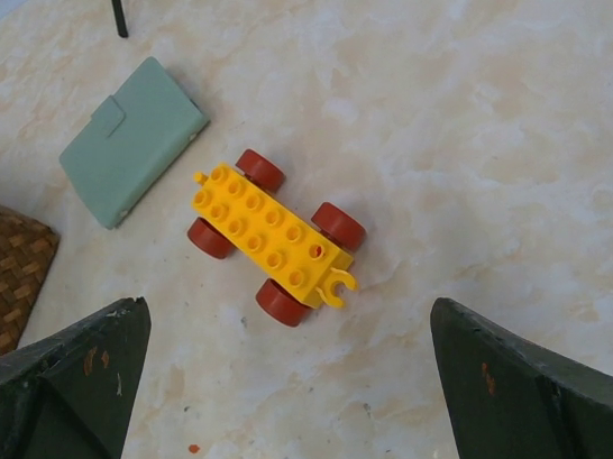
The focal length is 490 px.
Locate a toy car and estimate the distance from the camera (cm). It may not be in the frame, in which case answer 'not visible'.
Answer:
<277, 236>, 25 centimeters
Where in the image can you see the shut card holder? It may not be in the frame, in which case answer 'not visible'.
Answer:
<131, 138>
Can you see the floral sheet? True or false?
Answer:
False.
